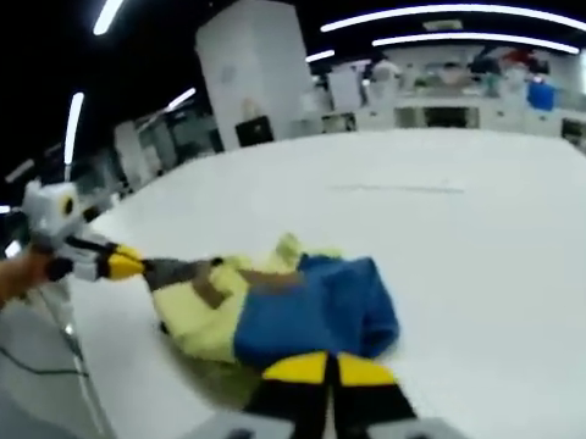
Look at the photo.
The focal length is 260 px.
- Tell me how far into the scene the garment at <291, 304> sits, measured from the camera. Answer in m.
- 0.170m
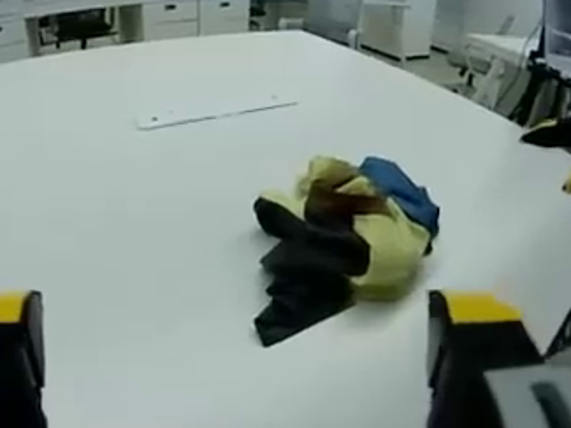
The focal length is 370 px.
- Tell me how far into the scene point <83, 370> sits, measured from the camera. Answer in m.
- 0.236m
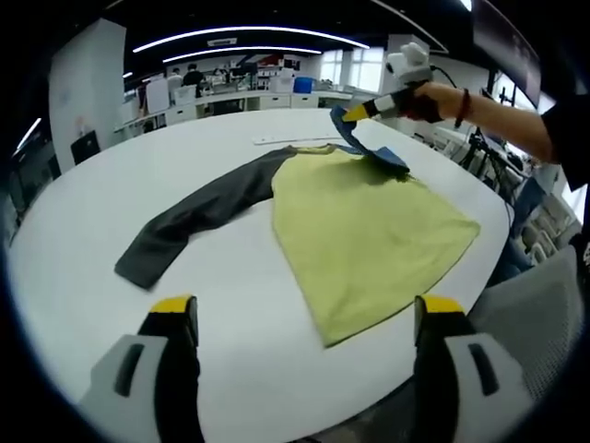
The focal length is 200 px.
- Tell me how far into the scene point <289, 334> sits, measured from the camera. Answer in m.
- 0.157m
